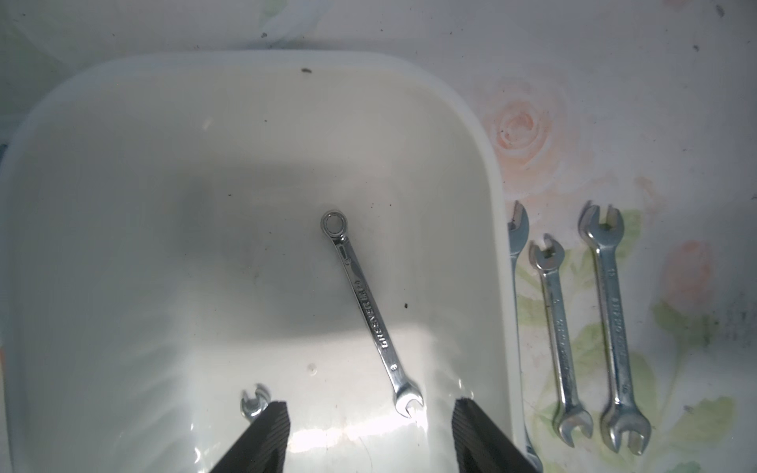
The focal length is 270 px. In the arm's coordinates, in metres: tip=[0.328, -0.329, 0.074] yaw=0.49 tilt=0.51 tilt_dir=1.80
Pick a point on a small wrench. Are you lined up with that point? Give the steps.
Small wrench: pixel (624, 418)
Where the gripper would land: (357, 344)
Offset right in the picture ≈ 0.176 m
Offset up in the picture ≈ -0.053 m
Picture right, in the arm's axes = (cos(yaw), sin(yaw)) = (cos(0.49), sin(0.49)) = (0.882, 0.471)
Picture up, in the arm's axes = (-sin(yaw), cos(yaw)) = (-0.471, 0.882)
Move = offset right · picture right + offset up · picture up = 0.176 · (0.882, 0.471) + (-0.053) · (-0.471, 0.882) = (0.180, 0.036) m
Target = tip + move = (0.328, -0.329) + (0.180, 0.036) = (0.508, -0.293) m
Distance to move = √(0.180² + 0.036²) = 0.184 m
Lined up (within 0.02 m)? 0.184 ≥ 0.02, so no
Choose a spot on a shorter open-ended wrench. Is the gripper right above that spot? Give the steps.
Shorter open-ended wrench: pixel (571, 416)
Where the gripper would land: (357, 344)
Offset right in the picture ≈ 0.138 m
Offset up in the picture ≈ -0.050 m
Picture right, in the arm's axes = (cos(yaw), sin(yaw)) = (cos(0.49), sin(0.49)) = (0.882, 0.471)
Picture up, in the arm's axes = (-sin(yaw), cos(yaw)) = (-0.471, 0.882)
Move = offset right · picture right + offset up · picture up = 0.138 · (0.882, 0.471) + (-0.050) · (-0.471, 0.882) = (0.145, 0.021) m
Target = tip + move = (0.328, -0.329) + (0.145, 0.021) = (0.473, -0.308) m
Distance to move = √(0.145² + 0.021²) = 0.147 m
Lined up (within 0.02 m)? 0.147 ≥ 0.02, so no
